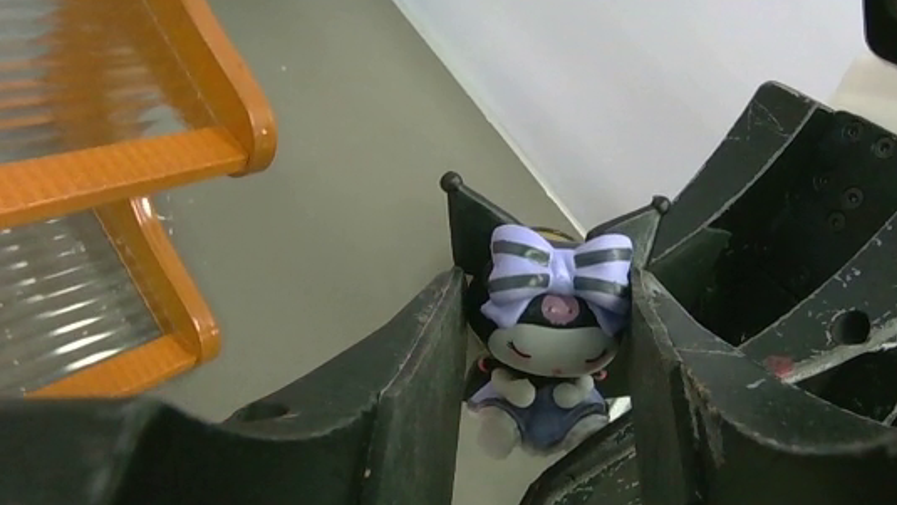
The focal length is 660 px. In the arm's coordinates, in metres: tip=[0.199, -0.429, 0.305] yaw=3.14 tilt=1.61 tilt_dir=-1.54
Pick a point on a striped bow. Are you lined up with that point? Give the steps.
Striped bow: at (530, 269)
Going straight down, the gripper lands at: (545, 288)
Offset right in the picture ≈ -0.014 m
Offset up in the picture ≈ -0.009 m (measured parallel to the ground, though from here the point appears above the landing spot)
Picture right, in the arm's axes = (cos(yaw), sin(yaw)) = (cos(3.14), sin(3.14)) = (-1.000, 0.002)
Picture up, in the arm's axes = (-sin(yaw), cos(yaw)) = (-0.002, -1.000)
Move = offset right × picture right + offset up × picture up = -0.014 × (-1.000, 0.002) + (-0.009) × (-0.002, -1.000) = (0.014, 0.009) m
Target = tip + move = (0.199, -0.429) + (0.014, 0.009) = (0.213, -0.420) m
Distance to move = √(0.014² + 0.009²) = 0.017 m
Lined up (within 0.02 m)? 0.017 < 0.02, so yes
